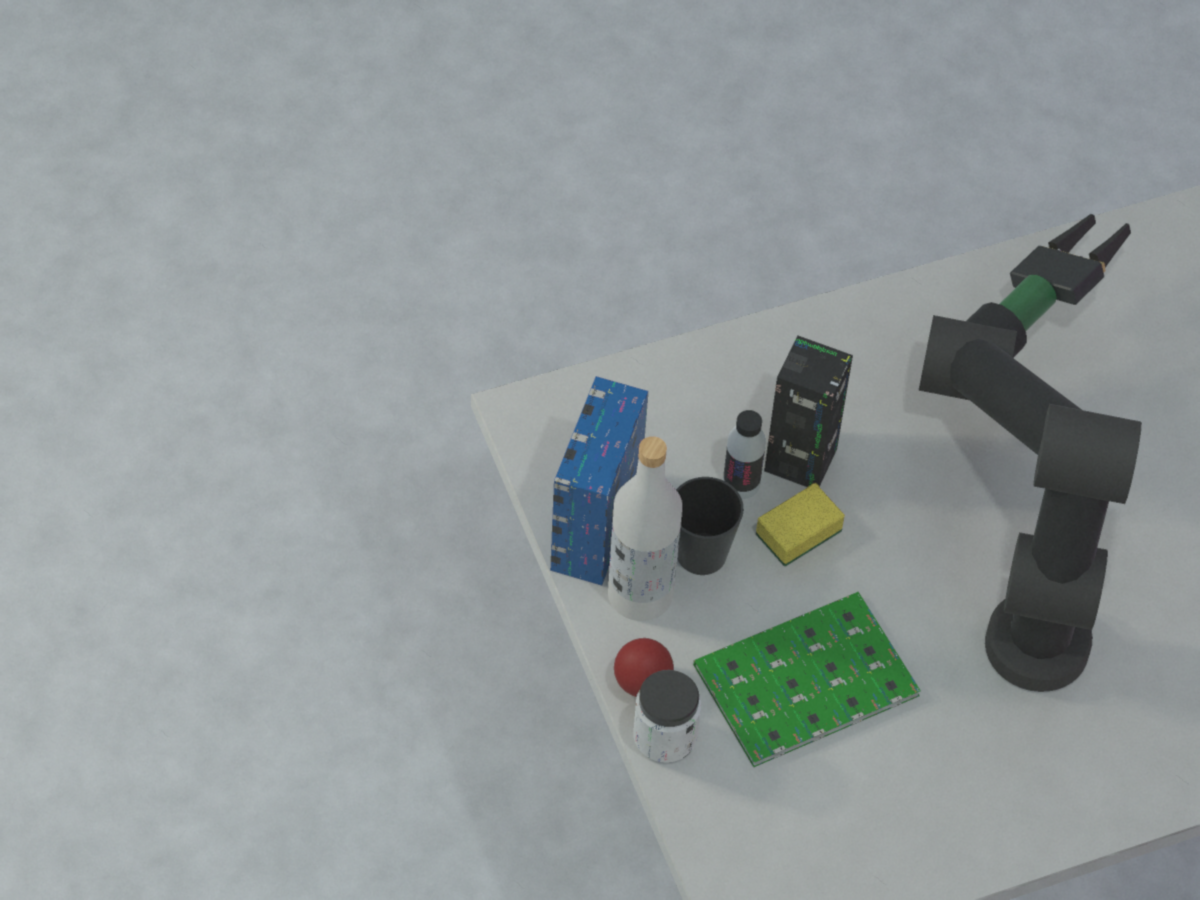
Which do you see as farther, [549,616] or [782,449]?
[549,616]

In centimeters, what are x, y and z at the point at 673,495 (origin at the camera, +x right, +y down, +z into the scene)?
(8.1, 5.0, 359.1)

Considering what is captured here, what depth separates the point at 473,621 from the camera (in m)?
4.442

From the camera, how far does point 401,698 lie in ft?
14.338

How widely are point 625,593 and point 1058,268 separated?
668 mm

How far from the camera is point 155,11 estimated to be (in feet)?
16.535

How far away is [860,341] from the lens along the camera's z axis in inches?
156.70

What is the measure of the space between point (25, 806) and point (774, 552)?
1120 mm

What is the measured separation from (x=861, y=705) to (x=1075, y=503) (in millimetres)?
364

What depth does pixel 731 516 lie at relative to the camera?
12.330 feet

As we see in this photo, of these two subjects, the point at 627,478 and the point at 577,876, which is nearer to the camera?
the point at 627,478

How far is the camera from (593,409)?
3676mm

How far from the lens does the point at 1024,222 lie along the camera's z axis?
486.5cm

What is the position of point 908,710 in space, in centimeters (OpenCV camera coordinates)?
(35.1, 29.6, 369.1)

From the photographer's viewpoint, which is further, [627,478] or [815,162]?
[815,162]

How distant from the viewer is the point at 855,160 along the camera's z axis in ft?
16.145

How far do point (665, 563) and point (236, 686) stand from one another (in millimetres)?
931
